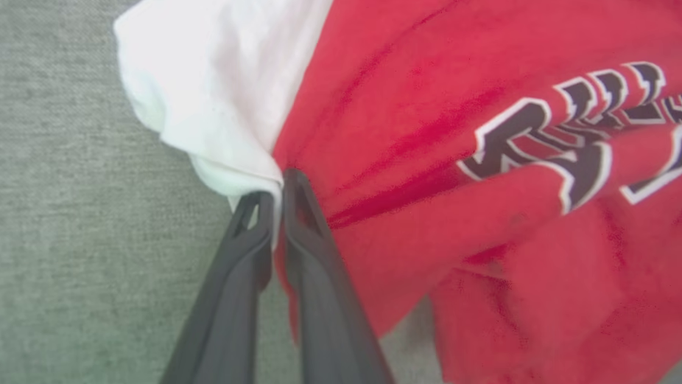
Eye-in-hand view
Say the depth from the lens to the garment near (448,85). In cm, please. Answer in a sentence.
The garment near (448,85) sits 12.3 centimetres from the camera.

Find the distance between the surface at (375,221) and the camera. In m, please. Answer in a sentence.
The surface at (375,221) lies at roughly 0.107 metres from the camera.

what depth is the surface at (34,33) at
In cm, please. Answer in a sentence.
In this image, the depth of the surface at (34,33) is roughly 8.7 centimetres.

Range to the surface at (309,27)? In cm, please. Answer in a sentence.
Looking through the camera, the surface at (309,27) is about 10.7 centimetres away.

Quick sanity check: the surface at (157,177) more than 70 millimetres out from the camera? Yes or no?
yes

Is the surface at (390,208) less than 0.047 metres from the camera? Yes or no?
no

